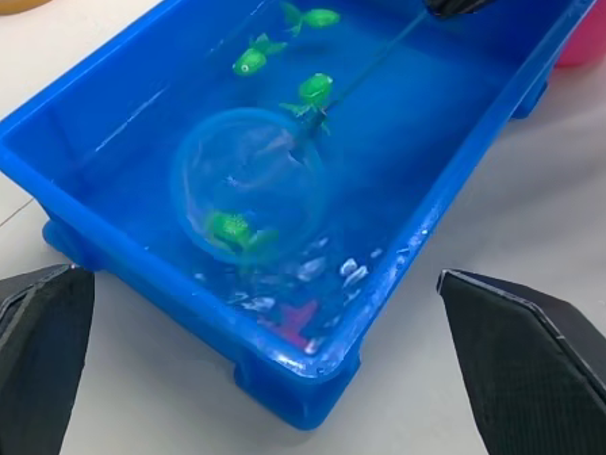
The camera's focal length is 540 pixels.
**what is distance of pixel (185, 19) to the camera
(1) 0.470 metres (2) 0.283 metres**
2

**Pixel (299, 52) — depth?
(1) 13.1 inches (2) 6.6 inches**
1

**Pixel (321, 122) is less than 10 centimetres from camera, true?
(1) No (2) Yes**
1

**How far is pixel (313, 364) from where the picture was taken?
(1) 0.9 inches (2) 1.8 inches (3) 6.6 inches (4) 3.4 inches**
3

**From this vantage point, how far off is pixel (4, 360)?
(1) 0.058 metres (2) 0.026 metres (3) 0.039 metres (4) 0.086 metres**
1

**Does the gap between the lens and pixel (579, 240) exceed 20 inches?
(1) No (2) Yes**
1

